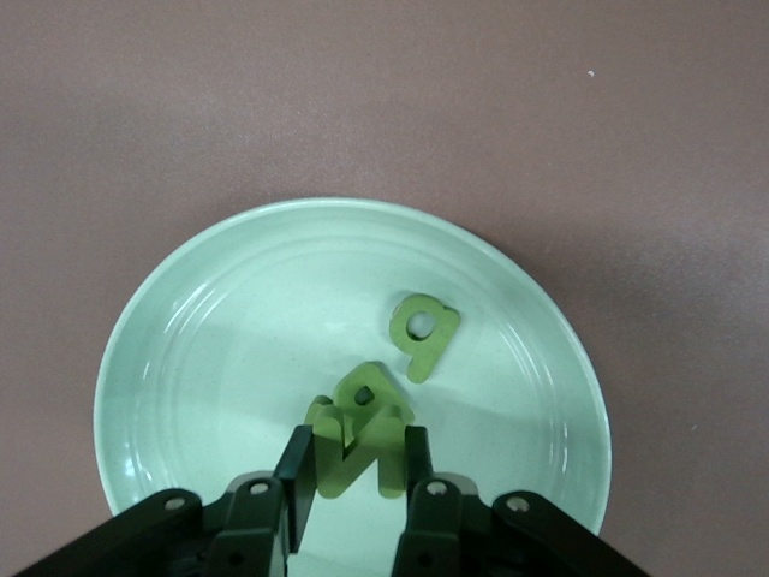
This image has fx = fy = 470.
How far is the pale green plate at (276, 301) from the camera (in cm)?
17.4
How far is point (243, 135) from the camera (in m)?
0.19
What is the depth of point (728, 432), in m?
0.19
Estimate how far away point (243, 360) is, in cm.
19.9
